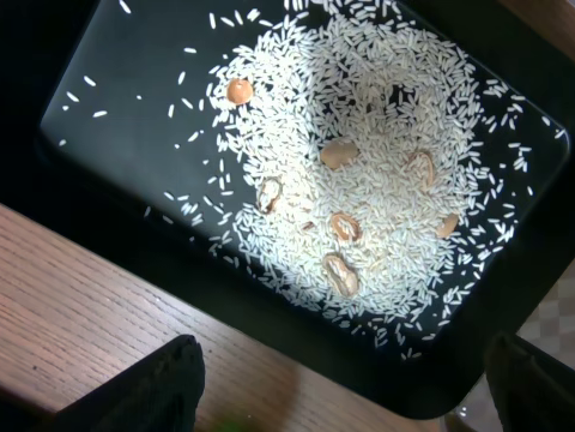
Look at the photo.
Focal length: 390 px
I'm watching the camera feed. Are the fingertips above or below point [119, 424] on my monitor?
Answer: Above
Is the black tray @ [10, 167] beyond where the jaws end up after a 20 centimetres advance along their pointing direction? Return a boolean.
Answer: False
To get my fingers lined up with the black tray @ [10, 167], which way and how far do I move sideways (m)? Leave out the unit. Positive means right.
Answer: -0.155
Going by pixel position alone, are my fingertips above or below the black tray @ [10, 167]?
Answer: Below
